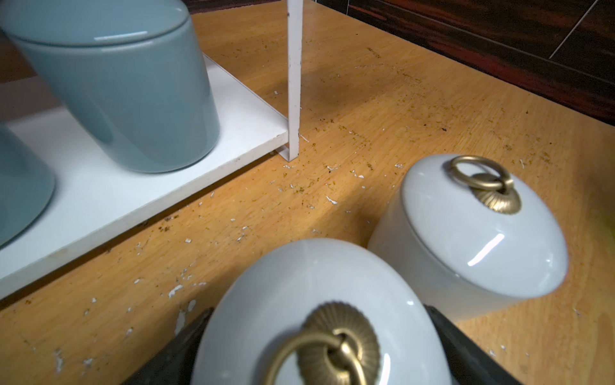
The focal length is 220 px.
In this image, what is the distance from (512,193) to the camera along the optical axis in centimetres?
9.1

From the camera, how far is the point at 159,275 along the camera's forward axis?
5.62 inches

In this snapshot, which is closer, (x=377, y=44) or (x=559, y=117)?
(x=559, y=117)

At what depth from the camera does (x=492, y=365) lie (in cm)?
6.3

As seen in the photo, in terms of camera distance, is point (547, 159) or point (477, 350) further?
point (547, 159)

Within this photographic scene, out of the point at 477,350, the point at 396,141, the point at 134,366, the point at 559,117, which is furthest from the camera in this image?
the point at 559,117

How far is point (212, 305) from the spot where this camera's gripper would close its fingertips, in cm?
7.8

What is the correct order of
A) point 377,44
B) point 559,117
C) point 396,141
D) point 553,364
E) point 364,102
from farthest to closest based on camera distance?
1. point 377,44
2. point 559,117
3. point 364,102
4. point 396,141
5. point 553,364

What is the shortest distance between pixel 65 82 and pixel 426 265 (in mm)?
176

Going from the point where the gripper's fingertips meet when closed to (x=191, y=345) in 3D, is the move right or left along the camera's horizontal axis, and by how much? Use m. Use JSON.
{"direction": "left", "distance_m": 0.046}

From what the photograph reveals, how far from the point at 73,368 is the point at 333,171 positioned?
207 mm

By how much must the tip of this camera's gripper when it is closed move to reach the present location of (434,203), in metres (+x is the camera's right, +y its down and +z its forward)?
(0.053, -0.047, 0.000)

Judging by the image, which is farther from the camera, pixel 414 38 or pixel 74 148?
pixel 414 38

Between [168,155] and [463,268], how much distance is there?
0.542 ft

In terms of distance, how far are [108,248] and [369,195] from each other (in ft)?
0.671

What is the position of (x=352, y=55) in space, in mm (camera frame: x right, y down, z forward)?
(66, -231, 383)

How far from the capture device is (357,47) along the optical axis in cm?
40.6

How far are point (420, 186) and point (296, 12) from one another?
11.8 cm

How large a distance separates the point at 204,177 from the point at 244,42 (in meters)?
0.316

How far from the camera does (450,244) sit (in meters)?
0.088

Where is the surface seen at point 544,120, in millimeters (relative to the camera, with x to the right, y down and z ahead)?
(344, -105, 323)

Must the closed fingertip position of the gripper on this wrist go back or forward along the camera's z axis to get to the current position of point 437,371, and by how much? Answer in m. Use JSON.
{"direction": "back", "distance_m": 0.035}

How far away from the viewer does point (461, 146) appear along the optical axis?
0.264 meters

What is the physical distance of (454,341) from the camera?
2.85 inches

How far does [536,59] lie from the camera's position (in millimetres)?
386

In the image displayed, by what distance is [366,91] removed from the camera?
1.035 feet

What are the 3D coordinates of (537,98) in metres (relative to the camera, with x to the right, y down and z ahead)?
(0.375, -0.152, 0.362)
